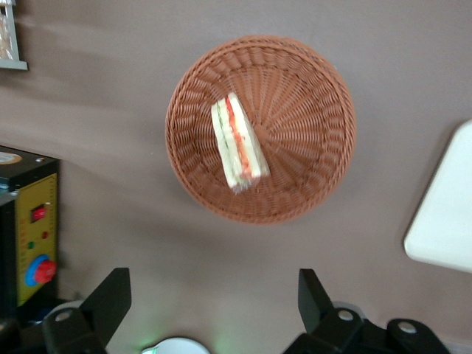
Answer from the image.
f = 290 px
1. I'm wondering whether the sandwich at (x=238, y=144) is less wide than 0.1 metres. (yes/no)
yes
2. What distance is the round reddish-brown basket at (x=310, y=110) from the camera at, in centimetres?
46.2 centimetres
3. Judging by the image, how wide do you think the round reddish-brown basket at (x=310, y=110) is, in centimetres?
29.0 centimetres
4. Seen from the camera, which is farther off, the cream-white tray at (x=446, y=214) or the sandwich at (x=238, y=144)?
the cream-white tray
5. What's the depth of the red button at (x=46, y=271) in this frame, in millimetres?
533 millimetres
